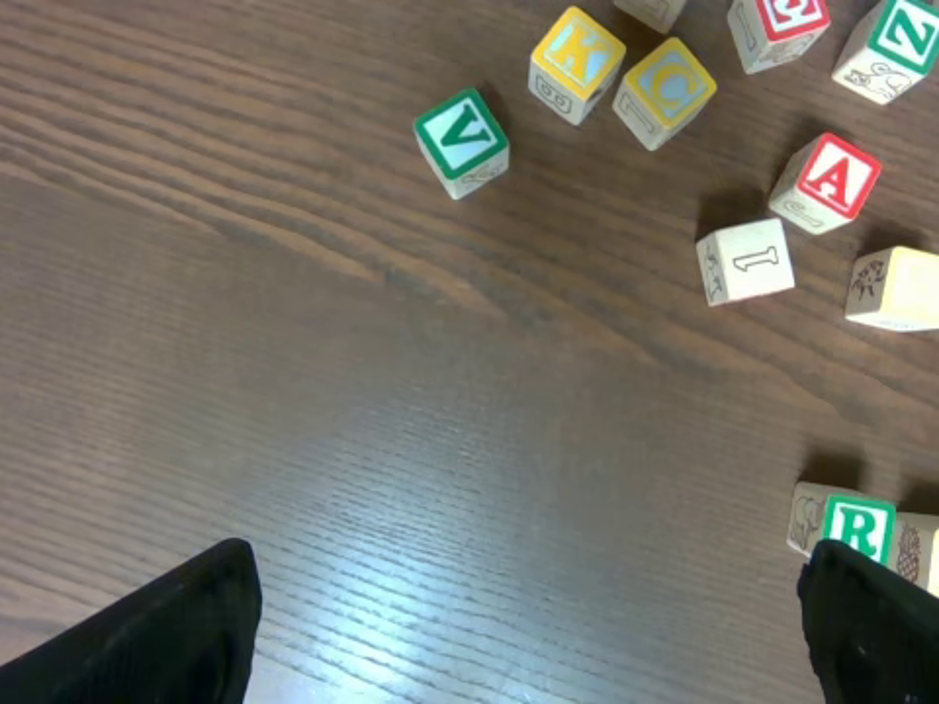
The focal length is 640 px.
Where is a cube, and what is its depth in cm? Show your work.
Pixel: (666, 90)
Edges: (626, 125), (698, 62)
Size in pixels = sqrt((698 - 626)^2 + (125 - 62)^2) = 96 px
Physical size: about 3.9 cm
Depth = focal length * physical size / size in pixels = 640 * 3.9 / 96 = 26.0 cm
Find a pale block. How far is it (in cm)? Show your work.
Pixel: (744, 255)
Edges: (737, 228), (751, 297)
Size in pixels = sqrt((751 - 737)^2 + (297 - 228)^2) = 70 px
Physical size: about 2.9 cm
Depth = focal length * physical size / size in pixels = 640 * 2.9 / 70 = 26.5 cm
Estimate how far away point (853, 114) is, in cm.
29.9
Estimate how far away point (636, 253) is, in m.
0.29
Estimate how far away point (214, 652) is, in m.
0.09
